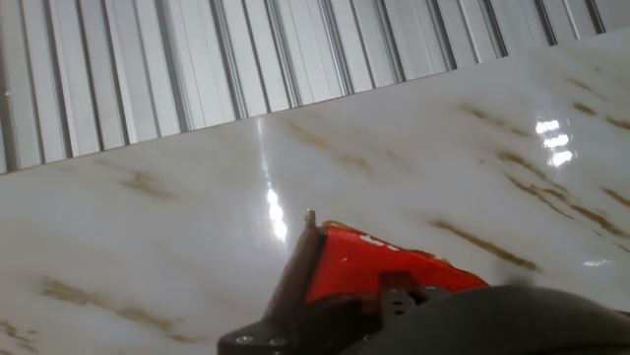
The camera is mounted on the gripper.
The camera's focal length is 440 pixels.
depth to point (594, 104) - 14.7 inches
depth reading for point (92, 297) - 13.0 inches
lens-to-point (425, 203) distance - 14.0 inches
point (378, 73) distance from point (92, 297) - 11.2 inches
